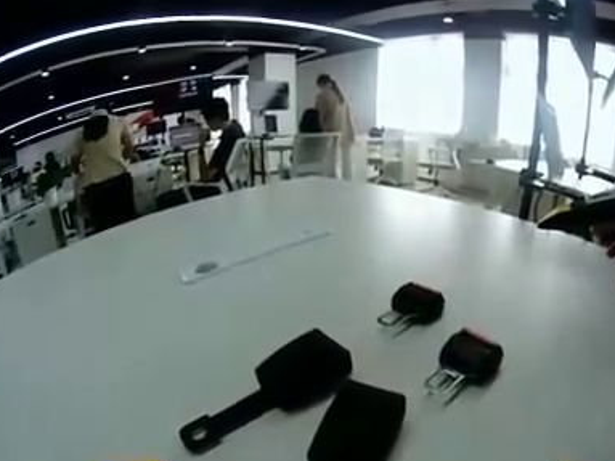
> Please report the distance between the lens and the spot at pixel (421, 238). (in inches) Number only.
22.2
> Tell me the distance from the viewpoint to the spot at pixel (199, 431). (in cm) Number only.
20.8
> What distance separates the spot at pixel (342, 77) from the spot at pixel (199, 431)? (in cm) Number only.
529.9
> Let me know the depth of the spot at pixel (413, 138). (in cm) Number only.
366.8
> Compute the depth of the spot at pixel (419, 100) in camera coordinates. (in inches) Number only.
153.5
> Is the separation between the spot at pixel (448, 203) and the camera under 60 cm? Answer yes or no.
no
